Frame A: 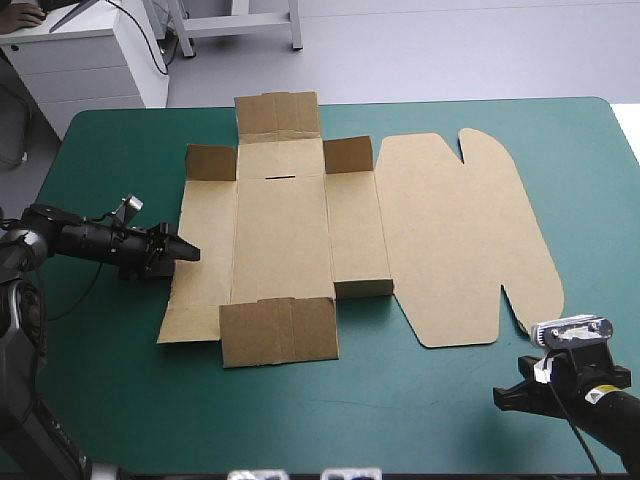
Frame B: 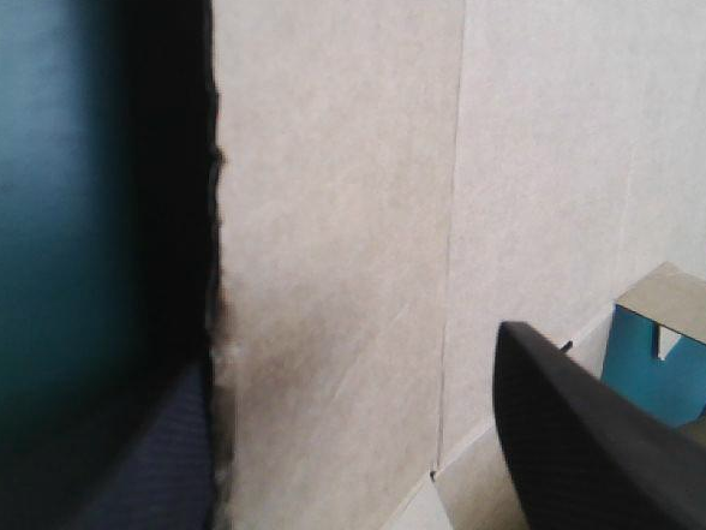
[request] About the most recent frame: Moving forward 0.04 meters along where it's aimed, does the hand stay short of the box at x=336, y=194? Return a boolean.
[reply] false
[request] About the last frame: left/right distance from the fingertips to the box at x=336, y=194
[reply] left 0.005 meters
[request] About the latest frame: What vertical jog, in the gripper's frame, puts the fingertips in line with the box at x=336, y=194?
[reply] up 0.031 meters
